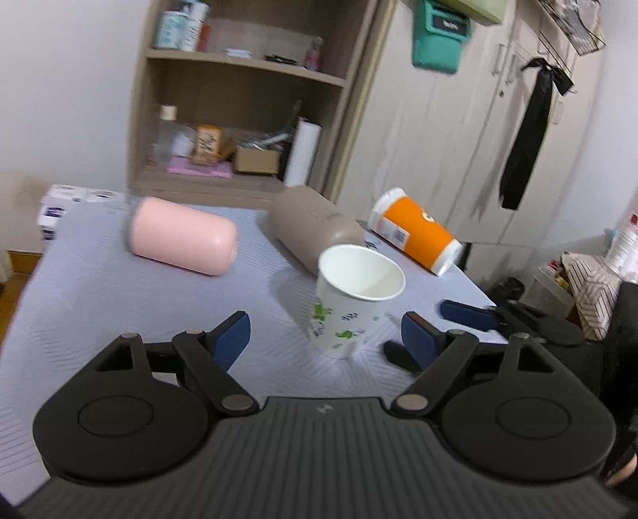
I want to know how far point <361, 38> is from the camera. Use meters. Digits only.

0.565

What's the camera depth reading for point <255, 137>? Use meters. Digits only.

0.895

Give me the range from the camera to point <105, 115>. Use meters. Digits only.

0.738

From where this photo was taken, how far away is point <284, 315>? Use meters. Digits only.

0.275

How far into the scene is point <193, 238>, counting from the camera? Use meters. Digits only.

0.262

